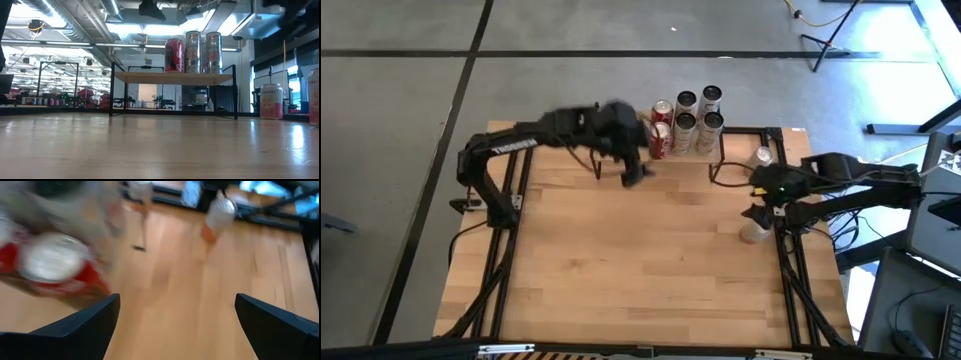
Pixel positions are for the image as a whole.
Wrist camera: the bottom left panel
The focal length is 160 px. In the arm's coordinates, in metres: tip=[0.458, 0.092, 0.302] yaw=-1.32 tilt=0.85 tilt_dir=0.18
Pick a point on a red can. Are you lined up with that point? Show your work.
Red can: pixel (55, 262)
Where the gripper would land if lowered straight down: (156, 342)
Gap right in the picture ≈ -0.107 m
Gap up in the picture ≈ 0.044 m
Picture right, in the arm's axes = (cos(yaw), sin(yaw)) = (cos(-1.32), sin(-1.32)) = (0.248, -0.969)
Picture up, in the arm's axes = (-sin(yaw), cos(yaw)) = (0.969, 0.248)
Move = gap right × picture right + gap up × picture up = -0.107 × (0.248, -0.969) + 0.044 × (0.969, 0.248) = (0.016, 0.115) m
New position = tip + move = (0.458, 0.092) + (0.016, 0.115) = (0.474, 0.207) m
Length of the move = √(0.016² + 0.115²) = 0.116 m
Lined up (within 0.02 m)? 0.116 ≥ 0.02, so no
